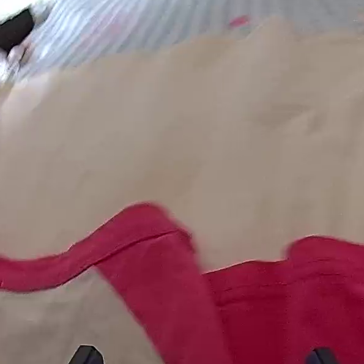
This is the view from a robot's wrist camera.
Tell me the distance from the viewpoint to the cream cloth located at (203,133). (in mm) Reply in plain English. The z-distance from the camera to the cream cloth located at (203,133) is 289 millimeters.
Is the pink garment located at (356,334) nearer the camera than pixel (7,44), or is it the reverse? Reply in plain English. Depth-wise, of the pink garment located at (356,334) and pixel (7,44), the nearer is the pink garment located at (356,334).
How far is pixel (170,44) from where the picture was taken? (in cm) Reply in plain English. The camera is separated from pixel (170,44) by 45.7 centimeters.
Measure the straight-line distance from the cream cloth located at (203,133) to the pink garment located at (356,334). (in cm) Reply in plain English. The distance from the cream cloth located at (203,133) to the pink garment located at (356,334) is 19.2 centimeters.
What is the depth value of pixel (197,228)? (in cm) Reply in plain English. The depth of pixel (197,228) is 21.7 centimeters.
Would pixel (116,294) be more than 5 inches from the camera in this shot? Yes.
